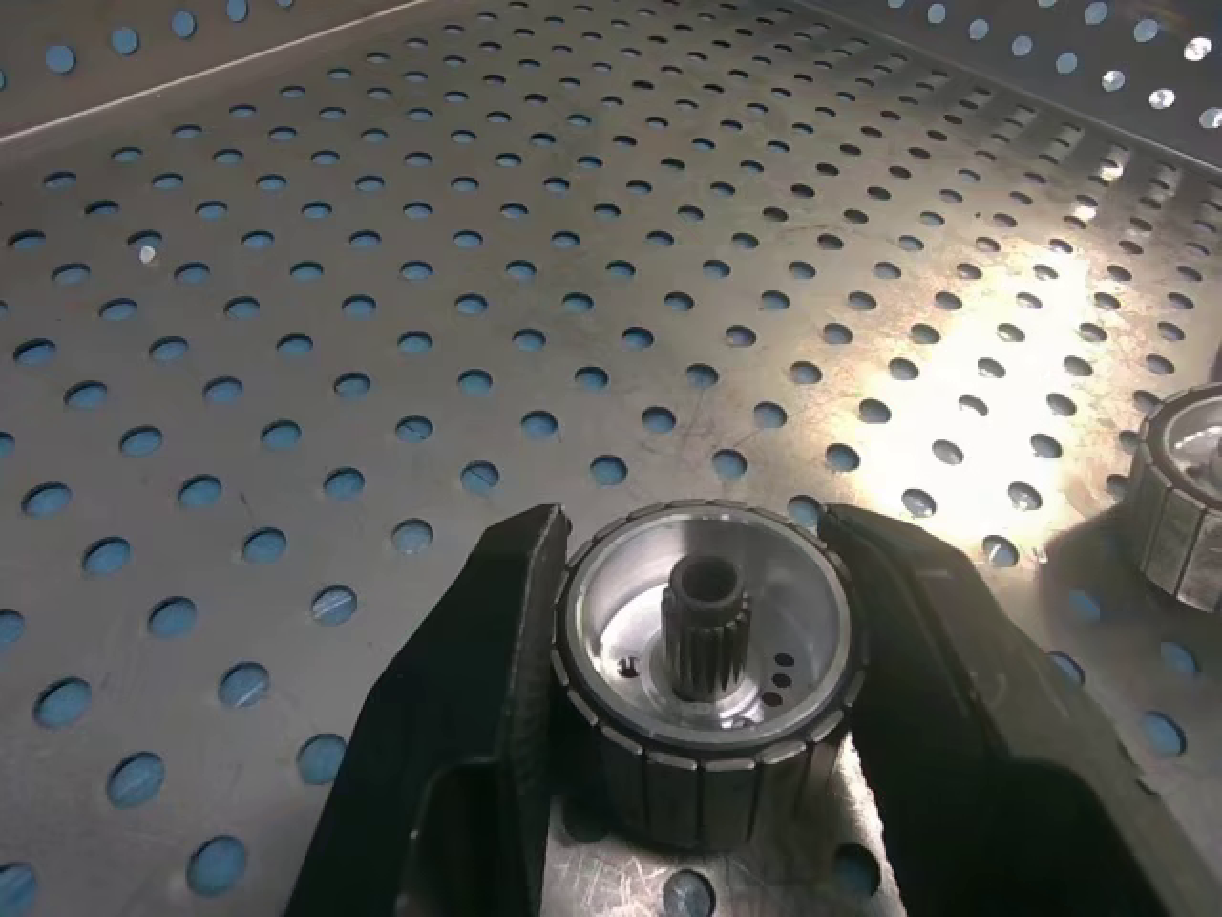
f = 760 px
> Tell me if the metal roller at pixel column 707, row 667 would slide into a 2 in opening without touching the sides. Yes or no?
Yes
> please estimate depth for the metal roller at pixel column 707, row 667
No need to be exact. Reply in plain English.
4 in or so.
